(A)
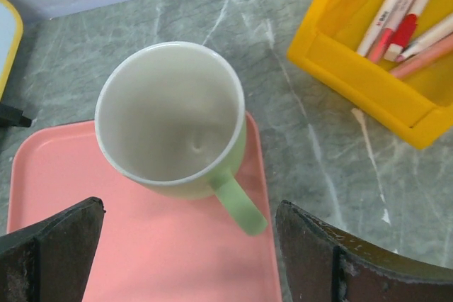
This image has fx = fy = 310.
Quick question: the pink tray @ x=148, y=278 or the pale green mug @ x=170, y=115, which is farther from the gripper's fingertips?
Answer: the pink tray
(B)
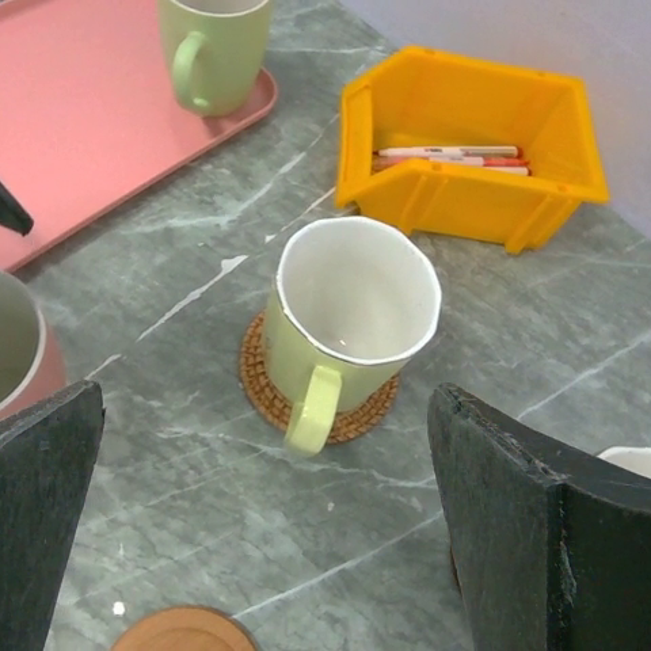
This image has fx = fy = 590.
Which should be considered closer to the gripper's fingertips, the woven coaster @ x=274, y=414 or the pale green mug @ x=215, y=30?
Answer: the woven coaster
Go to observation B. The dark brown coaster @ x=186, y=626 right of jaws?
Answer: no
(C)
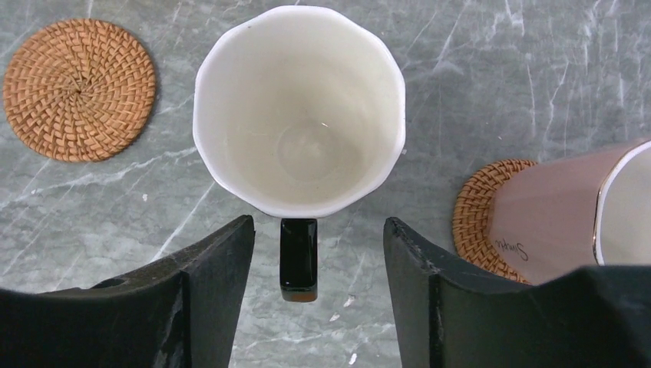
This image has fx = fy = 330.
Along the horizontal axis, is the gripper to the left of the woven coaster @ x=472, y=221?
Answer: yes
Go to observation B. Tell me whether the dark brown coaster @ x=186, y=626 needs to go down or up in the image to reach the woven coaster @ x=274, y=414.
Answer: up
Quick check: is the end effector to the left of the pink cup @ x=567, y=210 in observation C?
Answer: yes
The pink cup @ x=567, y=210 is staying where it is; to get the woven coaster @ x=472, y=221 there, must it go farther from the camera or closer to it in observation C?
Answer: closer
